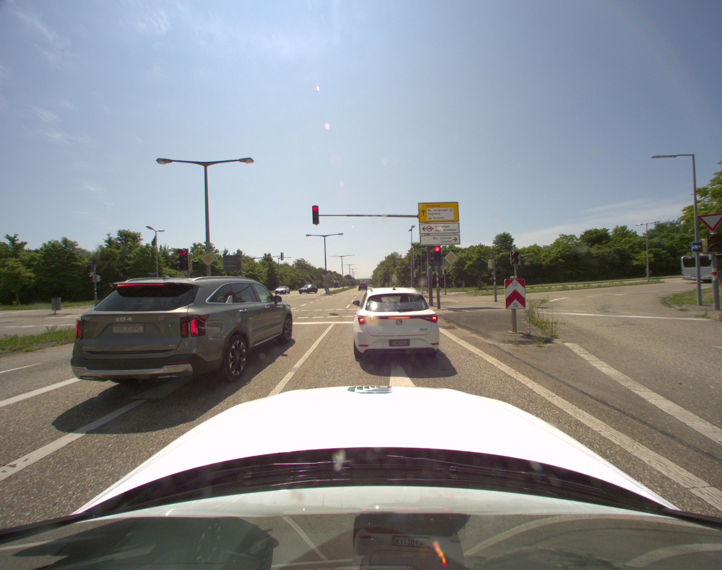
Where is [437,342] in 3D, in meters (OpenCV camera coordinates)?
(1.29, 1.04, 4.85)

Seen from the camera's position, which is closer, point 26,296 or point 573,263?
point 26,296

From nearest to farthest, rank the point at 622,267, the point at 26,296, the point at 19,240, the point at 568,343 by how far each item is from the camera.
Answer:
the point at 568,343
the point at 26,296
the point at 19,240
the point at 622,267

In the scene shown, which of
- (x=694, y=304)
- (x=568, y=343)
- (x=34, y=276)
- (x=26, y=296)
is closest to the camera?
(x=568, y=343)

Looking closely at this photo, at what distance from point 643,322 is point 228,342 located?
40.0 ft

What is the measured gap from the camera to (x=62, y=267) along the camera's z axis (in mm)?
40938

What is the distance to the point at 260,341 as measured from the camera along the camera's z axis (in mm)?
5415

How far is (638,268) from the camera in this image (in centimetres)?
5452

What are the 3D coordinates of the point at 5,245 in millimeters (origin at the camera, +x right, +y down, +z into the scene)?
(-58614, -6054, 43982)

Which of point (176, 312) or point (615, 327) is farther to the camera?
point (615, 327)

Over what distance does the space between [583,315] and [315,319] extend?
11048mm

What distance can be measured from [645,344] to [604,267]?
218 feet

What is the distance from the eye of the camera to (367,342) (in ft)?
15.8

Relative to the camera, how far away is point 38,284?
39.9 m

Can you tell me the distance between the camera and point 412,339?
189 inches

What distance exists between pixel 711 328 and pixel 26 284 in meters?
68.3

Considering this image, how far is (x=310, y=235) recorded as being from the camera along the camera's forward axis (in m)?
40.7

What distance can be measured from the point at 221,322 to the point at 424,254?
59472 mm

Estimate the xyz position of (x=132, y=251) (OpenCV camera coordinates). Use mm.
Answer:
(-40403, -5426, 46691)

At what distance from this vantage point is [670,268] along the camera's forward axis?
5629 centimetres

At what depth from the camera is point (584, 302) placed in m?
16.5

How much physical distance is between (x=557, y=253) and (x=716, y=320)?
56.2m
